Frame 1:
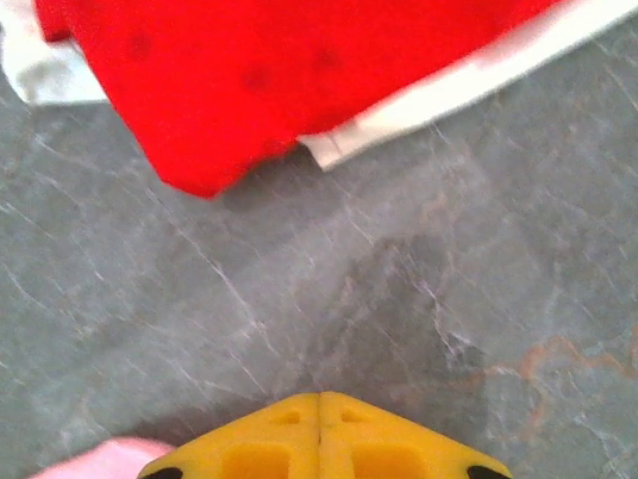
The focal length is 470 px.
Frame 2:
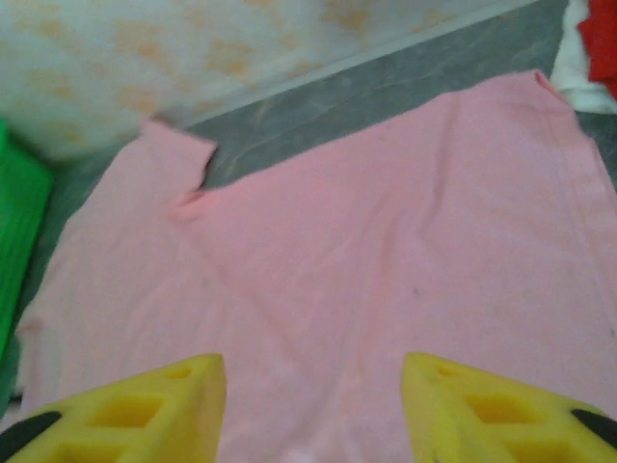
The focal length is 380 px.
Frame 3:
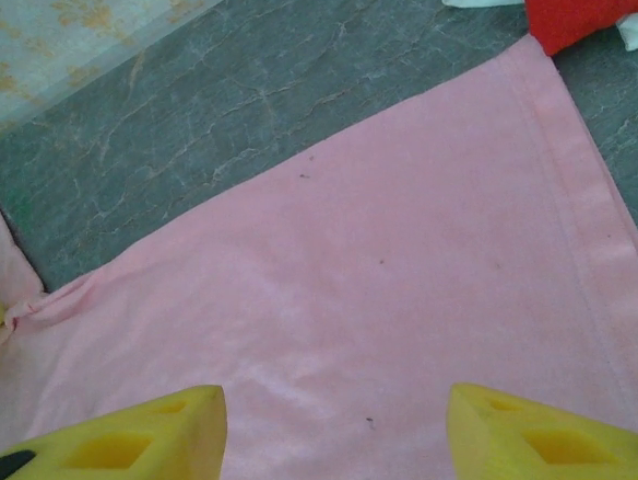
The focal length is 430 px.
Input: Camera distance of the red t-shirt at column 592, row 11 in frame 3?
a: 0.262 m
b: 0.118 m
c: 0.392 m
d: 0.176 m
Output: d
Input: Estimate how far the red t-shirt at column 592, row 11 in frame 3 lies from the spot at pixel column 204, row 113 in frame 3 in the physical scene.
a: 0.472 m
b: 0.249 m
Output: b
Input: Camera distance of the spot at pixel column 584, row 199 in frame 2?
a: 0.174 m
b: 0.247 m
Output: b
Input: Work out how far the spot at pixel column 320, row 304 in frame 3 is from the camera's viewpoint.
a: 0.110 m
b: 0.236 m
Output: b
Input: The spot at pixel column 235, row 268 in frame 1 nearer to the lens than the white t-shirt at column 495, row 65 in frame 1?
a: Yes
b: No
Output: b
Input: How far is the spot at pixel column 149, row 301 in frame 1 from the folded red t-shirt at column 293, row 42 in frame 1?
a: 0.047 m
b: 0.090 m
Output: b
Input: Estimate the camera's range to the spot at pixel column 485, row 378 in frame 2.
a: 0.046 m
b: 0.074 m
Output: b
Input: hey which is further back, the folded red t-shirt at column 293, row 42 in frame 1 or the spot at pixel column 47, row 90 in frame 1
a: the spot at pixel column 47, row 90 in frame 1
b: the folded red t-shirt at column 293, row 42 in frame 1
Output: a
